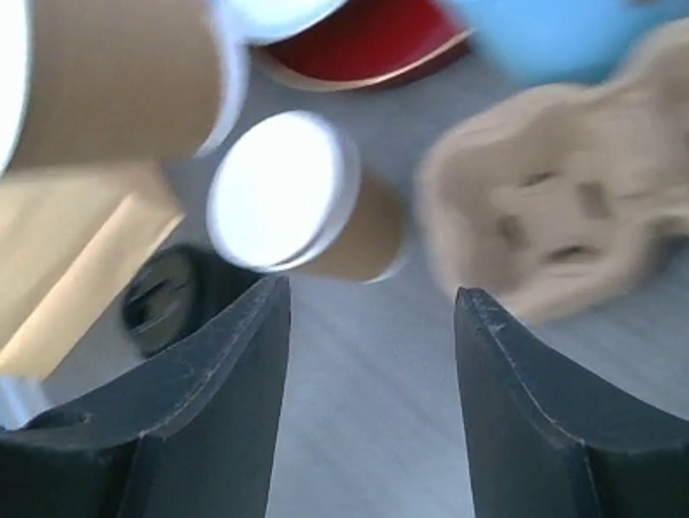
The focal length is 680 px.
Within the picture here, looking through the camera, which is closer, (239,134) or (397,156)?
(397,156)

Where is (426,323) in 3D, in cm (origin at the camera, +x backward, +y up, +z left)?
(-41.4, -3.9, -5.0)

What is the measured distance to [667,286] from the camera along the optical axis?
0.336 metres

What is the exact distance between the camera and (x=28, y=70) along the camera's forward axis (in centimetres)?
19.4

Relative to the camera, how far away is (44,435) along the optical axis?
0.222ft

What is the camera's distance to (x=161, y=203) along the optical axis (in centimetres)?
56.8

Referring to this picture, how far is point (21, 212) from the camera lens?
0.501 metres

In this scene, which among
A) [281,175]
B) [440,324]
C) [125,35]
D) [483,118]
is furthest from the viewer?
[440,324]

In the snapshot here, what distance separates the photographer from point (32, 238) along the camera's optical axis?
52.0 cm

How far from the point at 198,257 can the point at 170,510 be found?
40.0 centimetres

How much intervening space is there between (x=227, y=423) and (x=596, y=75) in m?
0.298

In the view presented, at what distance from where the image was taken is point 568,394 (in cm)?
8.5

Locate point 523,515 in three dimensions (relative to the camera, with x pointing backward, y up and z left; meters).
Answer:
(-0.079, -0.030, -0.021)

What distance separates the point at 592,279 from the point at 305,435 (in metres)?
0.231

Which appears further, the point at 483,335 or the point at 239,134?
the point at 239,134

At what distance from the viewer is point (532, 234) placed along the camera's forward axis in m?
0.353

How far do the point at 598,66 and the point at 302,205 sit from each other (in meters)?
0.166

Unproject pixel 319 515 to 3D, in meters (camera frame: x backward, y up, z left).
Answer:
(-0.426, -0.157, 0.015)

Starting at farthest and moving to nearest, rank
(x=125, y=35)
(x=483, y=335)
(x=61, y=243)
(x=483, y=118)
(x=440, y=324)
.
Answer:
(x=61, y=243) > (x=440, y=324) > (x=483, y=118) > (x=125, y=35) > (x=483, y=335)

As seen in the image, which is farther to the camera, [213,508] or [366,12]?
[366,12]

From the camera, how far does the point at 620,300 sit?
0.348 m

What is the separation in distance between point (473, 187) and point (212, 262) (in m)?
0.198

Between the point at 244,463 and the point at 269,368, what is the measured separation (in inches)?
0.90
